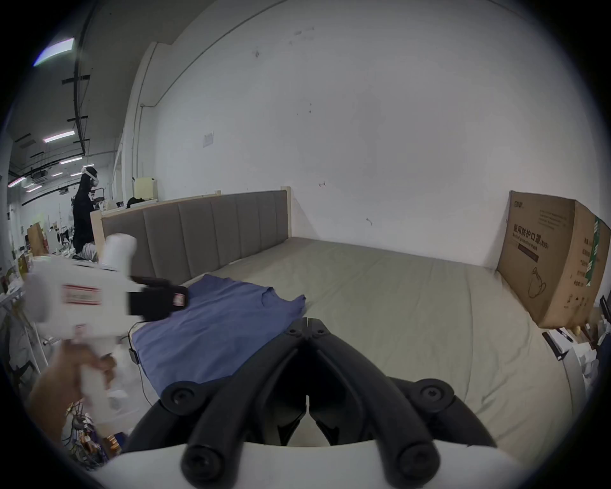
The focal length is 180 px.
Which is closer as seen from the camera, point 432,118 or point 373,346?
point 373,346

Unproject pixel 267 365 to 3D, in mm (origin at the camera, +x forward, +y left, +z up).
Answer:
(63, 15, -49)

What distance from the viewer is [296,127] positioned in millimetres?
1137

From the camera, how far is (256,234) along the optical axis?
1042 mm

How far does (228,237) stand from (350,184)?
0.785m

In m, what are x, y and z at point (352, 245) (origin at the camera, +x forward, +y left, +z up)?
(1.130, -0.301, -0.006)

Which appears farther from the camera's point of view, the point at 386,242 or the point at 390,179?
the point at 386,242

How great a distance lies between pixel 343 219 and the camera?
116.7cm

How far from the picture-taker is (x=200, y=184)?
1.890 metres

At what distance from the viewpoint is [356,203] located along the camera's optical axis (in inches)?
43.09

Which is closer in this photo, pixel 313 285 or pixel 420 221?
pixel 313 285

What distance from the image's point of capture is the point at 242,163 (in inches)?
57.82

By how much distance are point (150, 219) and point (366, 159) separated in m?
1.138

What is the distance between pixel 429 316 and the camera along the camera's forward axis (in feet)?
1.496

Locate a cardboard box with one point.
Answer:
(554, 259)

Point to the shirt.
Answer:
[218,320]

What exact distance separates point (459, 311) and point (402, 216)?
0.661 metres

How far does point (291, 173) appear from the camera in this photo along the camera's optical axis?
126.4cm

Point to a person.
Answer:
(82, 211)

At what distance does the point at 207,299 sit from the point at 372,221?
98.3 centimetres
